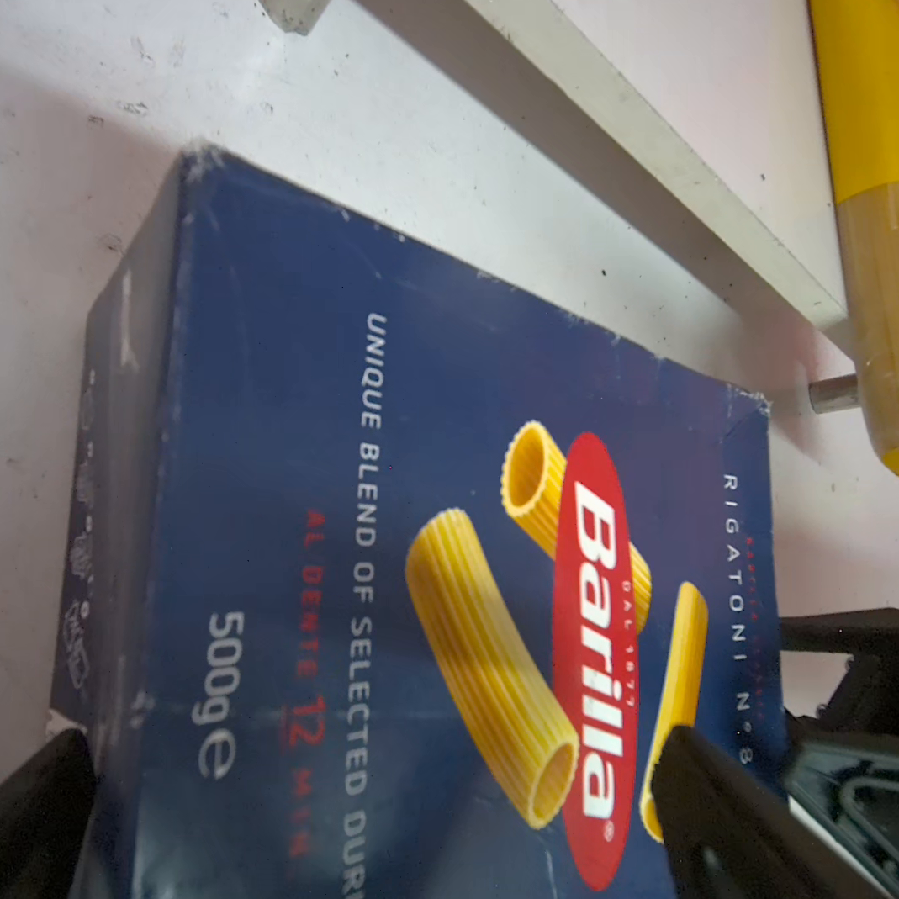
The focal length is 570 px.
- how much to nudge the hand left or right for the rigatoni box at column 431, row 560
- 1.1 cm to the right, roughly.
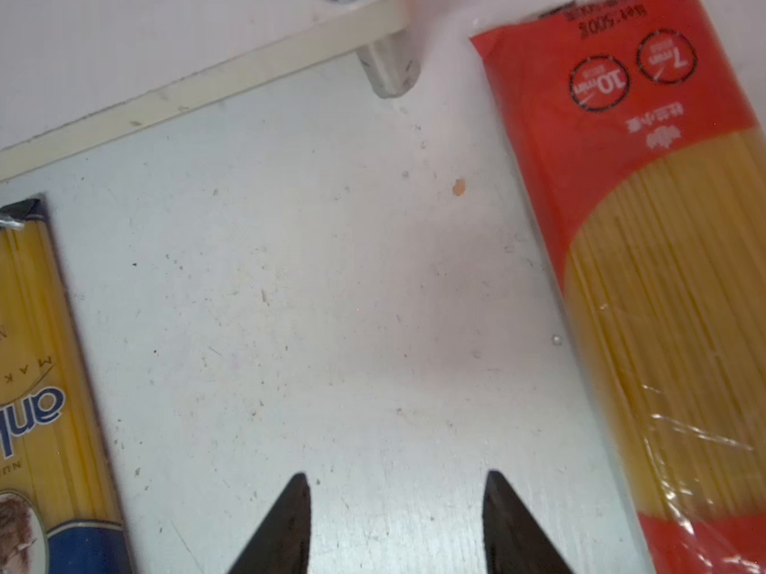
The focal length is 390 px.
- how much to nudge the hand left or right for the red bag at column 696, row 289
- 10.6 cm to the right, roughly.
